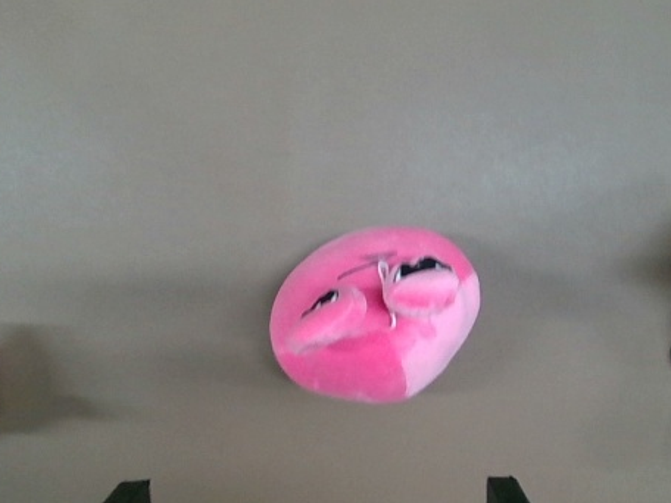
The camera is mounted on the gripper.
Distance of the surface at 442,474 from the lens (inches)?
approx. 22.7 inches
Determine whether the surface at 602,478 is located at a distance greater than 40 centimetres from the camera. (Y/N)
Y
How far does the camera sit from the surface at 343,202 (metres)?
approx. 0.574 metres
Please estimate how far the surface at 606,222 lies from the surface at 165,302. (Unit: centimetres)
approx. 45.3 centimetres
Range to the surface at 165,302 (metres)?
approx. 0.598 metres
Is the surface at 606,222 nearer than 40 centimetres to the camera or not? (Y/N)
N
